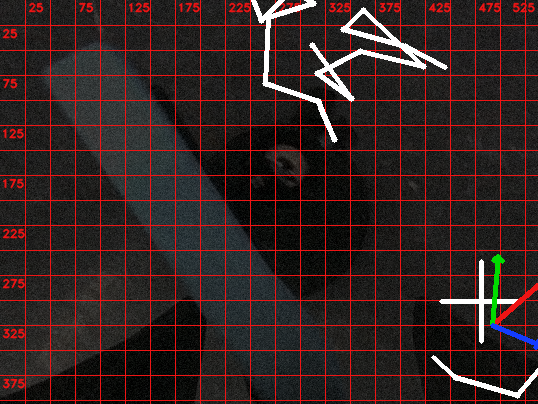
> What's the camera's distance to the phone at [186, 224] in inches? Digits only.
3.9
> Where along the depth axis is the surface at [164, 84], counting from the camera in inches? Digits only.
13.4
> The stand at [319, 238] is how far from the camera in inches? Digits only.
12.3
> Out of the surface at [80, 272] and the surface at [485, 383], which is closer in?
surface at [485, 383]
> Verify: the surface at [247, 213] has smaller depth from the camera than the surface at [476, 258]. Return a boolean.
True
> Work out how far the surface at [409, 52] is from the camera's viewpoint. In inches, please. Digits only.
13.3
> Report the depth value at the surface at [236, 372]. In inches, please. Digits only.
12.5
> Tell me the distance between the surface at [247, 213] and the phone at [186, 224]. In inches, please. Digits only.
2.6
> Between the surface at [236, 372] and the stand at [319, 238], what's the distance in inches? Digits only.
4.0
